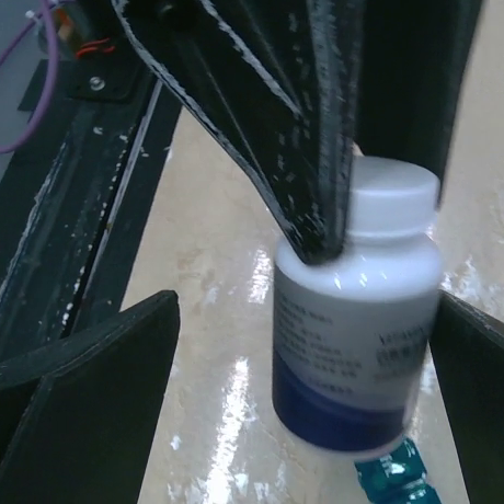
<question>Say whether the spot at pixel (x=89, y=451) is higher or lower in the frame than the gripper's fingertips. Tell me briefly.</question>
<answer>In the frame, the spot at pixel (x=89, y=451) appears lower than the gripper's fingertips.</answer>
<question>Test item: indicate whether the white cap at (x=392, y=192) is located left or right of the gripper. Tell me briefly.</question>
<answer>To bring the tool in line with the white cap at (x=392, y=192), nudge it right.</answer>
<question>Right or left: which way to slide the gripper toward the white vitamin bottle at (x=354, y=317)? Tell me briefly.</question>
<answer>To line up with the white vitamin bottle at (x=354, y=317), the gripper must shift right.</answer>
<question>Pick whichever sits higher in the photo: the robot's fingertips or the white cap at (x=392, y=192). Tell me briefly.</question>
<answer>In the photo, the white cap at (x=392, y=192) appears higher than the robot's fingertips.</answer>
